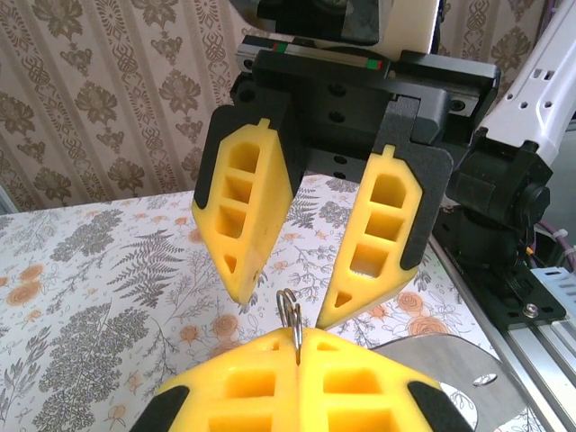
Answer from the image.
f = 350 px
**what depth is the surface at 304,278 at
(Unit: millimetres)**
About 427mm.

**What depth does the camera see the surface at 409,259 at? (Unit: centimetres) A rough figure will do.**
About 11cm.

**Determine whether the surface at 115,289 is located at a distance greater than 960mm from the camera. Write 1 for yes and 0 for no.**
0

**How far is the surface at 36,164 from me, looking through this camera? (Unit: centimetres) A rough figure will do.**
About 64cm.

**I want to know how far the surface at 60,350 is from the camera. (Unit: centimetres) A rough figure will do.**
About 37cm.

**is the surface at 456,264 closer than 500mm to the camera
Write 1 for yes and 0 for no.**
1

